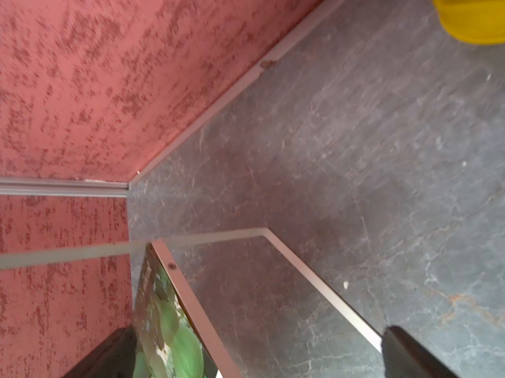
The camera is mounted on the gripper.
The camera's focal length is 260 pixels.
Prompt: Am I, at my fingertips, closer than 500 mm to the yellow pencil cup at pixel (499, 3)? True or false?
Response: true

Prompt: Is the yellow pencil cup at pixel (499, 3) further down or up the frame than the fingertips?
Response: up

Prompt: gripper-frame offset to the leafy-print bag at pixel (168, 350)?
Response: left 0.070 m, down 0.108 m, forward 0.071 m

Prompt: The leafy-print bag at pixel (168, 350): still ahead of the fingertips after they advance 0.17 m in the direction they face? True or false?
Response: false

